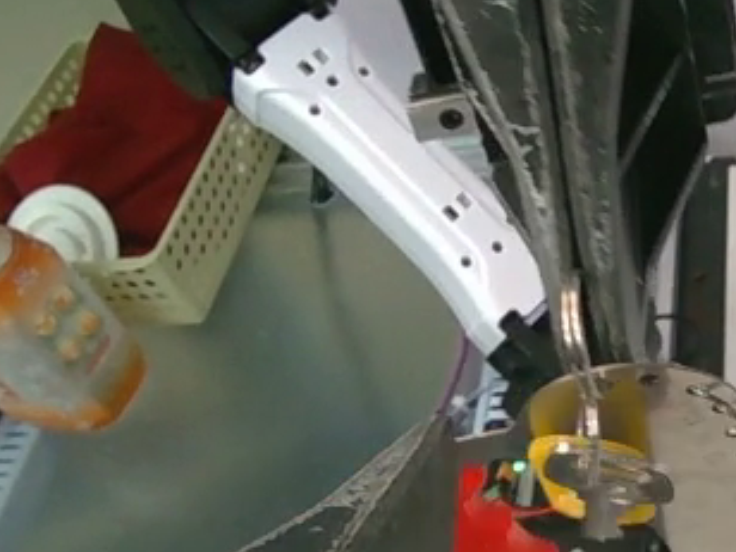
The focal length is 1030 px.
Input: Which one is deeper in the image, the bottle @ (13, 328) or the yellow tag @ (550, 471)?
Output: bottle
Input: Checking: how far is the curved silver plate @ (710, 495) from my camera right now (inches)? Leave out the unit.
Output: 6.8
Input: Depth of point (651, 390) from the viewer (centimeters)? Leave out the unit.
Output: 17.0
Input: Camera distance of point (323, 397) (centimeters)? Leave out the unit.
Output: 74.8
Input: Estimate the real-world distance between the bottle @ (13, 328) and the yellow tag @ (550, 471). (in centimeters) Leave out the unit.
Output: 59.3
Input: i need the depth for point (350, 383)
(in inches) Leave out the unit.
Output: 29.5
